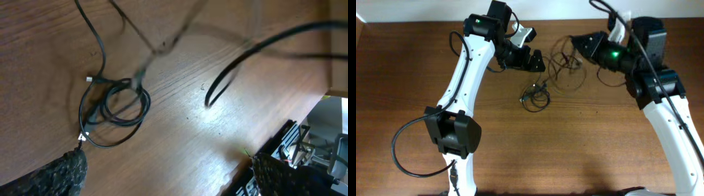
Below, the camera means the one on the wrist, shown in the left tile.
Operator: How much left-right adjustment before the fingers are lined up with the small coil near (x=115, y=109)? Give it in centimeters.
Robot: Approximately 9.4 cm left.
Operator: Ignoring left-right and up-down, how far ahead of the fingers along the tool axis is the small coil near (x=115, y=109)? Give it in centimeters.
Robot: Looks like 17.5 cm.
